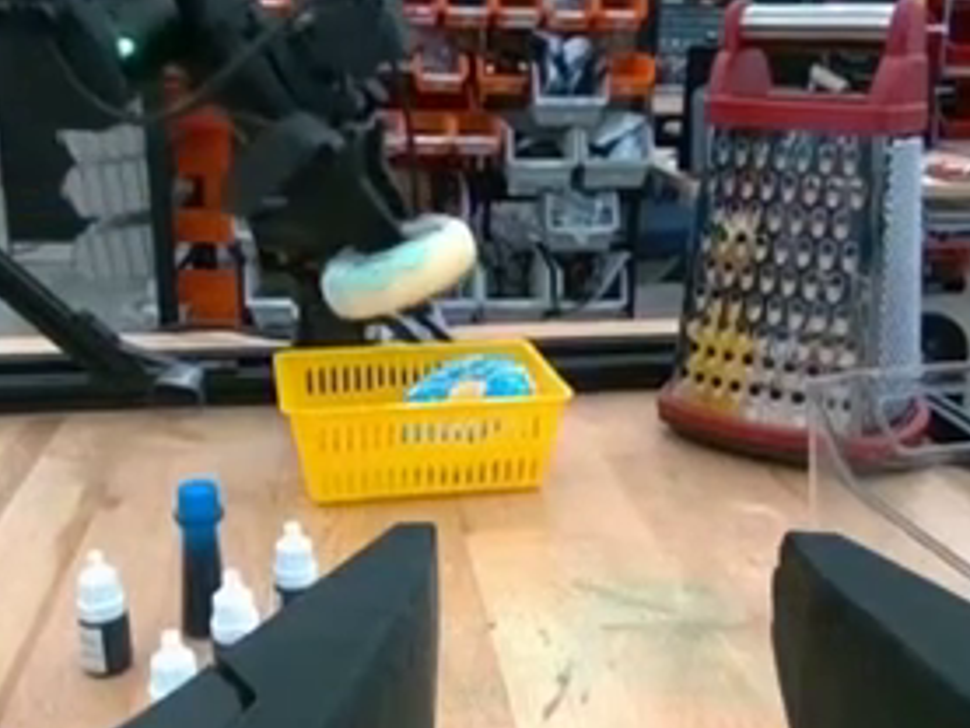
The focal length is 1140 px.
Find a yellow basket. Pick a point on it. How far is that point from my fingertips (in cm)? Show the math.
Where the fingertips would meet: at (594, 565), depth ~ 10.9 cm
Yellow basket: at (390, 449), depth ~ 59.8 cm
Forward = object depth - fingertip depth = 59.8 - 10.9 = 48.9 cm
Right of the fingertips ~ -6.0 cm
Down from the fingertips ~ 2.2 cm
Straight-line distance = sqrt(forward**2 + right**2 + down**2) = sqrt(48.9**2 + (-6.0)**2 + 2.2**2) = 49.3 cm
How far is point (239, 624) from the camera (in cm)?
45.6
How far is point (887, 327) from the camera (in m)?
0.631
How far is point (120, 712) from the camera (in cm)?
42.0
